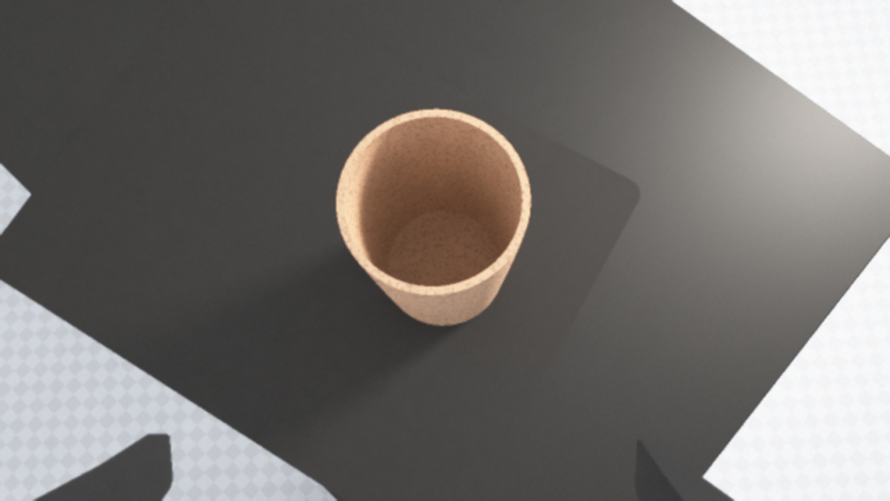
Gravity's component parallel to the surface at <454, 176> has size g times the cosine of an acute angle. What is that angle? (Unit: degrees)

2

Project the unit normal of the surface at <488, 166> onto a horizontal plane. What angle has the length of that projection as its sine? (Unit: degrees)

88

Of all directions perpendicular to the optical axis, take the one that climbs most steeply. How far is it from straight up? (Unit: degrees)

76

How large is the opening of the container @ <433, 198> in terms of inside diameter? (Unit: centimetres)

11

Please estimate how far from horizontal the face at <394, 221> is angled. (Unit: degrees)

88

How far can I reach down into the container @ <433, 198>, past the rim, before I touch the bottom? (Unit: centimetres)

18

